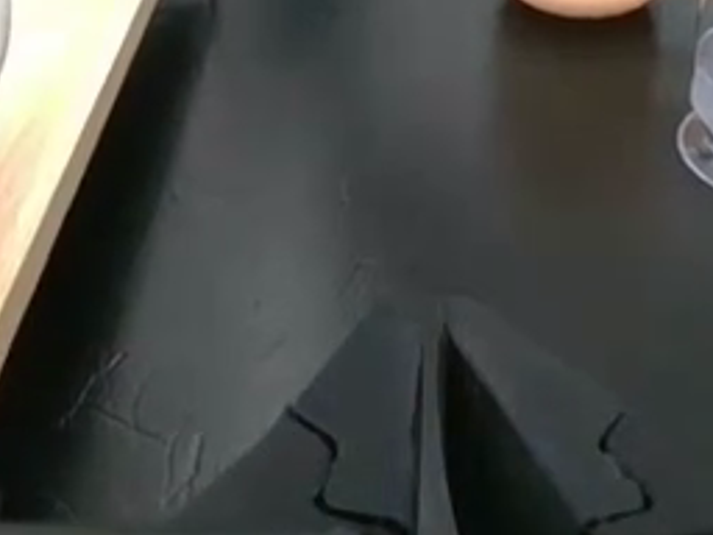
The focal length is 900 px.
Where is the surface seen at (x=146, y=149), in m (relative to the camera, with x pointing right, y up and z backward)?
(-0.079, 0.045, -0.337)

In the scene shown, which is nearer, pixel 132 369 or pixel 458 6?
pixel 132 369

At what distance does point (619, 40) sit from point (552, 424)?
0.332 m

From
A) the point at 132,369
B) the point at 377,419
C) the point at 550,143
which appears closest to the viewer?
the point at 377,419

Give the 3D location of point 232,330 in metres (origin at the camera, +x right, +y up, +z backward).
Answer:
(-0.037, -0.018, -0.274)

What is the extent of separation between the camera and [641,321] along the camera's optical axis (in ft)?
0.886

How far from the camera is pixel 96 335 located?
0.275m

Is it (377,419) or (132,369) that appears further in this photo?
(132,369)

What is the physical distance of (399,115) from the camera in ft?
1.129

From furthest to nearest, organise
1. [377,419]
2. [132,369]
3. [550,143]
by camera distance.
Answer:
[550,143] > [132,369] > [377,419]

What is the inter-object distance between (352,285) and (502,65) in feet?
0.435

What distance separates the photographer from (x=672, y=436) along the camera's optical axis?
244 millimetres

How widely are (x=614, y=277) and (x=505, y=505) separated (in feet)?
0.711

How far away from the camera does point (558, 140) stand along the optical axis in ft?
1.080

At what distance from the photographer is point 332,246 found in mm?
297

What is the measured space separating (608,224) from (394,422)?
240mm

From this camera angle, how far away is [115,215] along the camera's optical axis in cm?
31.2

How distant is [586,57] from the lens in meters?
0.366

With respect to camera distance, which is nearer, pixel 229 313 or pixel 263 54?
pixel 229 313

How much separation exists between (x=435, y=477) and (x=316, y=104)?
0.178 metres

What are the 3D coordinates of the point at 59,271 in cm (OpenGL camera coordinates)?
(-9.7, -0.1, -29.5)

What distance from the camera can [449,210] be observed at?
0.307 meters

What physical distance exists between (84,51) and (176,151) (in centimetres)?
4.9
